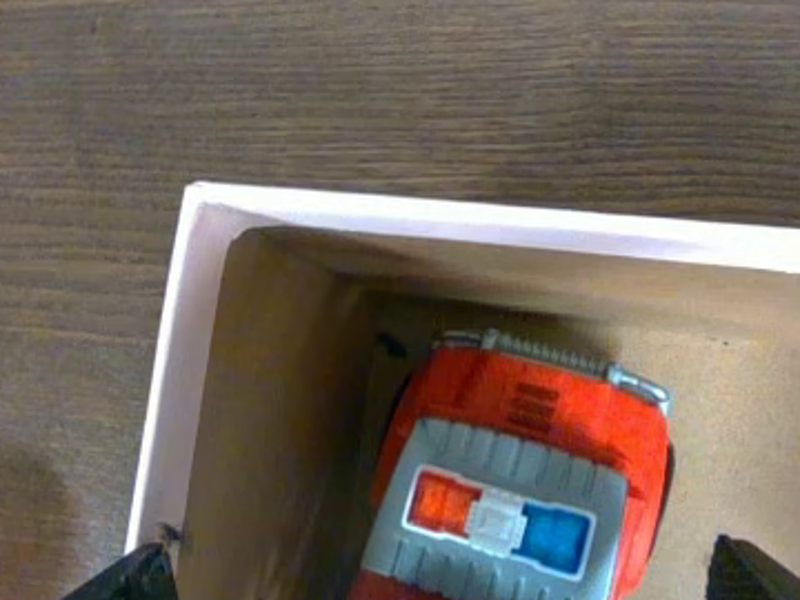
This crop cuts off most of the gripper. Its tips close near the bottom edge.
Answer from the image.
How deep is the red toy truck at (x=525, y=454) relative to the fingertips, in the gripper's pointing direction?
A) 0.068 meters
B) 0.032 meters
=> B)
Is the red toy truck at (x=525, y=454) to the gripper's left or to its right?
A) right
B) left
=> A)
